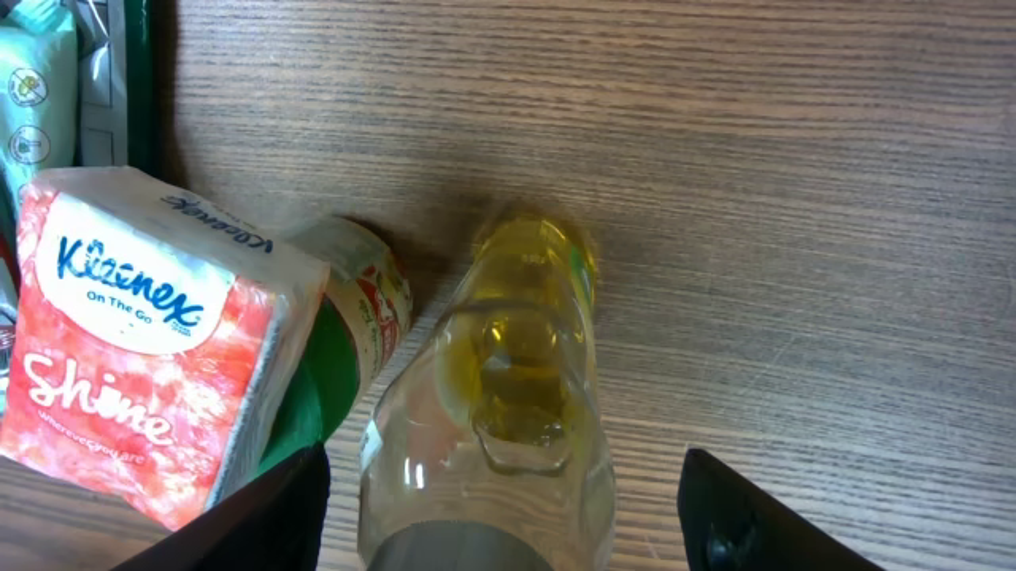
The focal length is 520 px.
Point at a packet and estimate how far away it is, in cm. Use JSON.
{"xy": [170, 300], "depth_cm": 9.9}
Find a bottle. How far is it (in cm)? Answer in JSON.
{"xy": [488, 473], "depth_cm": 7.4}
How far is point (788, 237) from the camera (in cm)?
18.5
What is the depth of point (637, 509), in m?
0.235
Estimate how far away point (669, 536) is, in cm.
23.8
